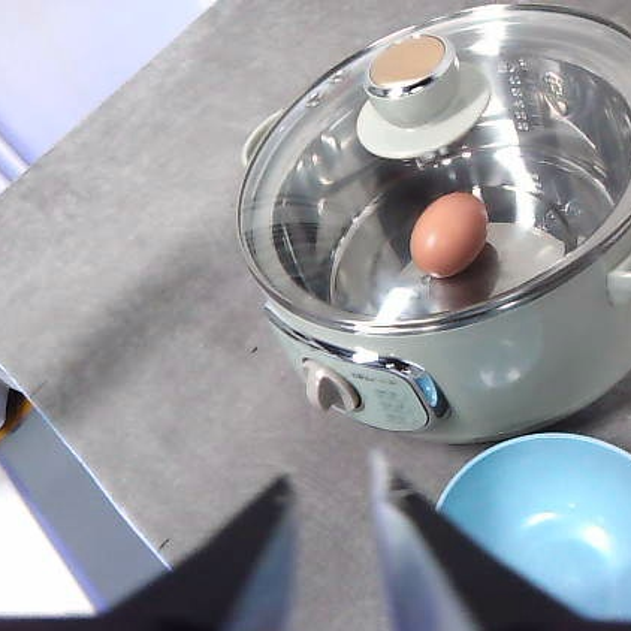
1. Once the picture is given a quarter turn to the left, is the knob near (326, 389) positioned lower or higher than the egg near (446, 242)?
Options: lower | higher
lower
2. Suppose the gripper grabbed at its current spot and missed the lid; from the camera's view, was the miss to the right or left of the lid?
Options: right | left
left
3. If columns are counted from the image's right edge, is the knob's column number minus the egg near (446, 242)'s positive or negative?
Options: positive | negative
positive
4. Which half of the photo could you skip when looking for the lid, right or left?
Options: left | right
left
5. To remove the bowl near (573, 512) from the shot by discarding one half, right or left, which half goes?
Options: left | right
right
